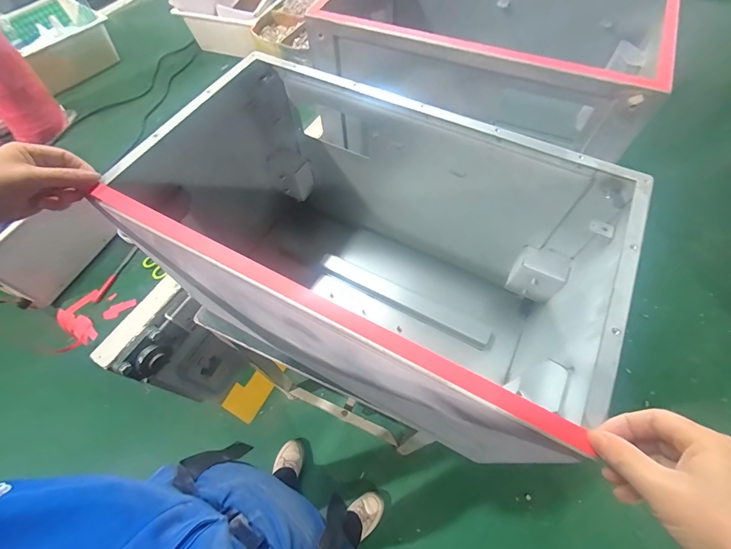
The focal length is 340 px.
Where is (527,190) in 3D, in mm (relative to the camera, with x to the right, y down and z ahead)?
(209, -108, 445)

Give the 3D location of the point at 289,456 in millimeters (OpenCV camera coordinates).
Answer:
(-250, 594, 1125)

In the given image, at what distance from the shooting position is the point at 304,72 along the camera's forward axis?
1.579ft

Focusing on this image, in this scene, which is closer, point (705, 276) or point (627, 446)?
point (627, 446)

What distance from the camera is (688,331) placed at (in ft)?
4.444

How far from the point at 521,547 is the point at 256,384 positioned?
1.007 metres

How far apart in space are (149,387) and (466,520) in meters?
1.186

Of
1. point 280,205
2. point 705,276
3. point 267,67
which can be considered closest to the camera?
point 267,67

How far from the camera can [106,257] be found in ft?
2.375

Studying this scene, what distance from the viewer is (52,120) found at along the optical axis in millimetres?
942

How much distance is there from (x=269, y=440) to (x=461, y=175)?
113.8 centimetres

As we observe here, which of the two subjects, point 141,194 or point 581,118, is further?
point 581,118

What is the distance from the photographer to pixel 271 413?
126.0 centimetres

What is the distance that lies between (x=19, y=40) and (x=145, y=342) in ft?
3.450

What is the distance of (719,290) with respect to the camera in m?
1.397

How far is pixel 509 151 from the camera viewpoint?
41.9cm

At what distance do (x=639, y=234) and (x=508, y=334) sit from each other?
32.5 centimetres

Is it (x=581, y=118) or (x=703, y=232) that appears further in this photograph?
(x=703, y=232)

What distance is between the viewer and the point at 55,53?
1.055m

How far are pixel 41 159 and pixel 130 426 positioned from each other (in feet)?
4.012

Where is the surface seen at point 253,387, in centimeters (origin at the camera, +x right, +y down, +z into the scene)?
(-42.1, 42.2, 129.1)

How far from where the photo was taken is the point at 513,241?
0.534m

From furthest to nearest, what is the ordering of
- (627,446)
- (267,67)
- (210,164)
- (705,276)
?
(705,276), (210,164), (267,67), (627,446)
